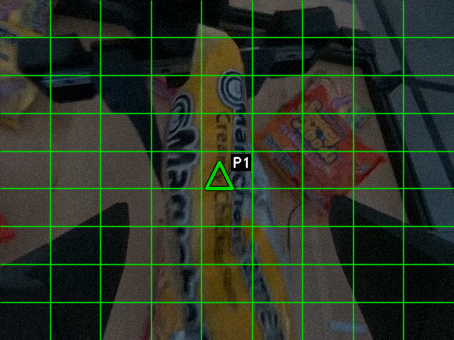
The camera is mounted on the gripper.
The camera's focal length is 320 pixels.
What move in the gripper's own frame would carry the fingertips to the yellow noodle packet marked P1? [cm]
left 0.2, up 1.7 and back 0.3
